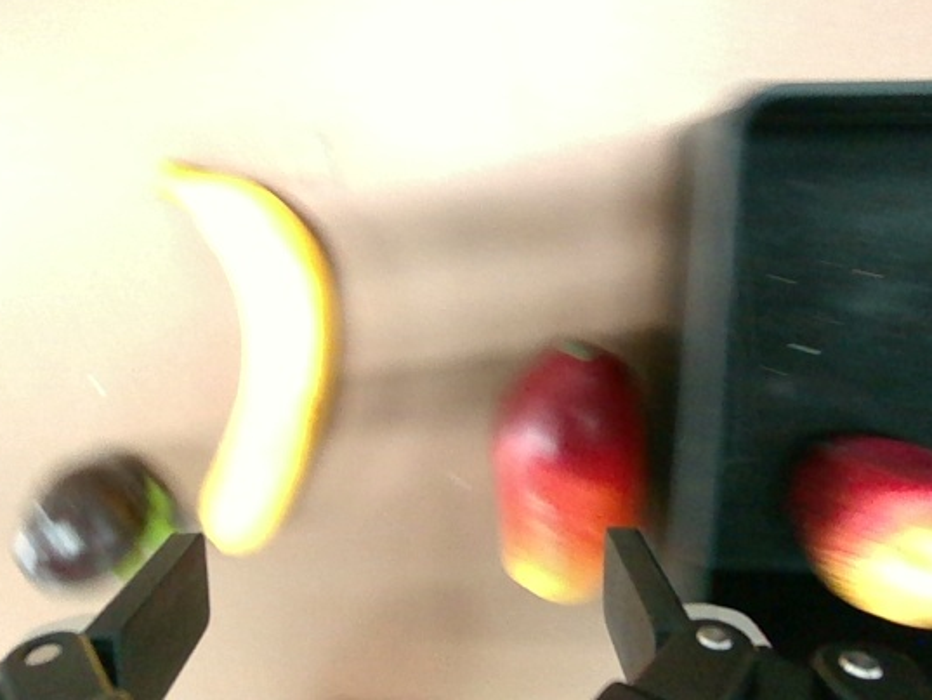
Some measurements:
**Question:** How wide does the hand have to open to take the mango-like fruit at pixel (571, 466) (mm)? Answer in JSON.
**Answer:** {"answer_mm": 68}

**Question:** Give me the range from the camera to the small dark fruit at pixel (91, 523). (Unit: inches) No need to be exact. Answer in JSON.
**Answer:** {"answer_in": 12}

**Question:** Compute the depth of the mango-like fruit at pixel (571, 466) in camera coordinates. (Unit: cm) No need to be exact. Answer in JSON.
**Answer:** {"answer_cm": 27}

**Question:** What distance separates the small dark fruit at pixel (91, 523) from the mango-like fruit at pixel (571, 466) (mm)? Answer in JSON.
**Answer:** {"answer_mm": 223}

